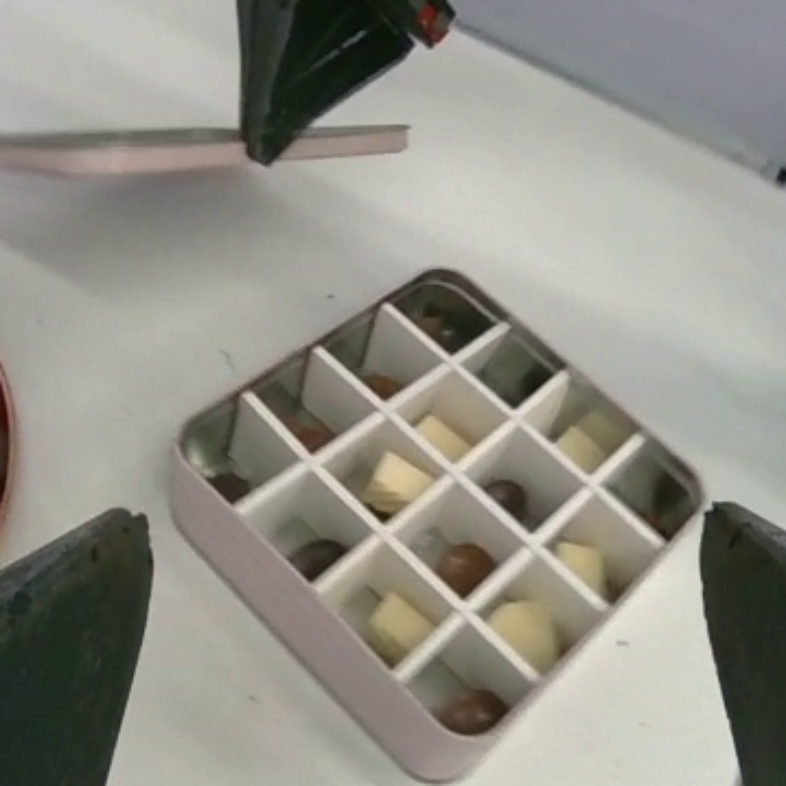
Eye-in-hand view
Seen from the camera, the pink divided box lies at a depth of 42cm.
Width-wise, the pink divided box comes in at 18cm.
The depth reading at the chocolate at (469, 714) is 38cm.
